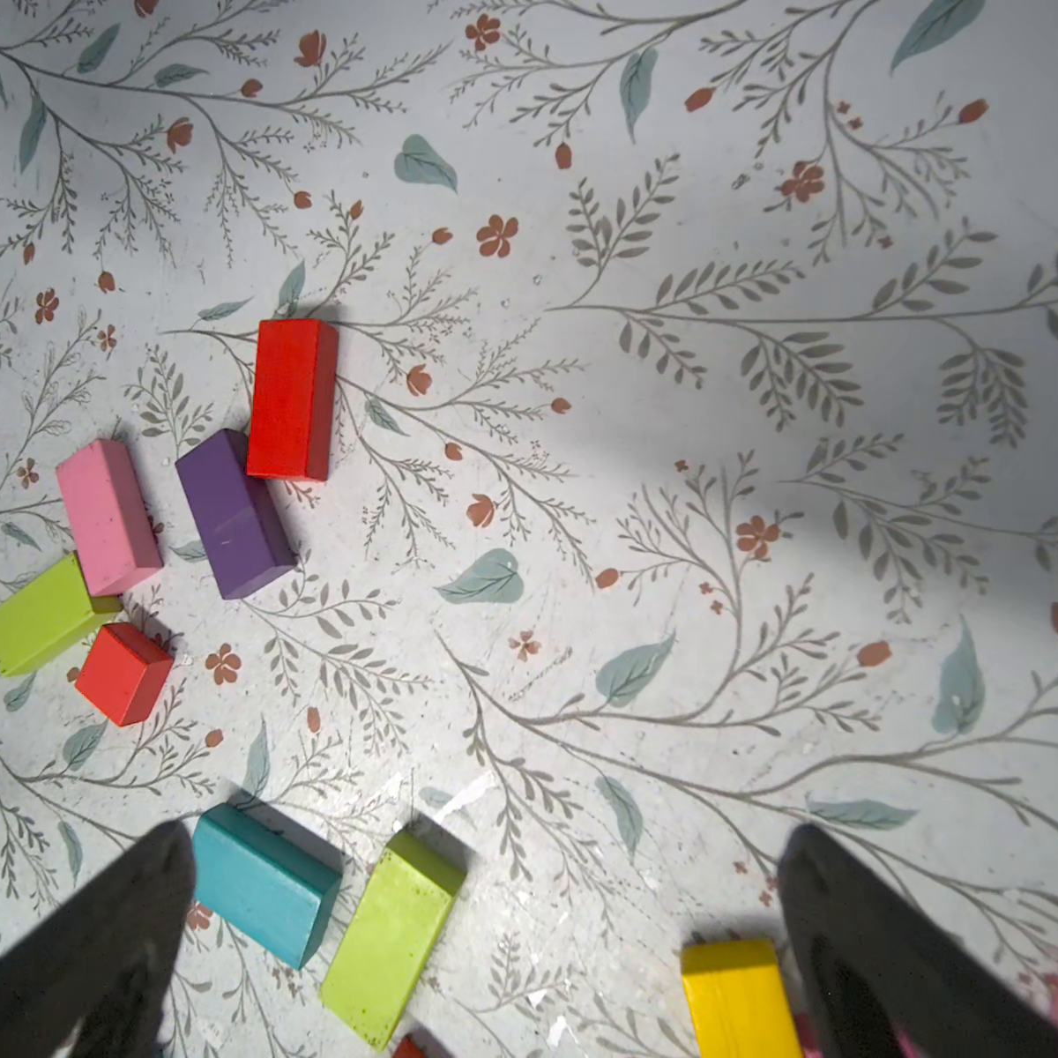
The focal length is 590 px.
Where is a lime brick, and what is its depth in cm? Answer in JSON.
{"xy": [51, 614], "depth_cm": 26.5}
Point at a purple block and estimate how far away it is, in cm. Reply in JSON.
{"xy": [239, 523], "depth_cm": 24.1}
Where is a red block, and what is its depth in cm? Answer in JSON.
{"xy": [298, 343], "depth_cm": 23.8}
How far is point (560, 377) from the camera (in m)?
0.22
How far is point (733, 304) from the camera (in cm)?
20.7
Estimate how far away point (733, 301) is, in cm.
20.7
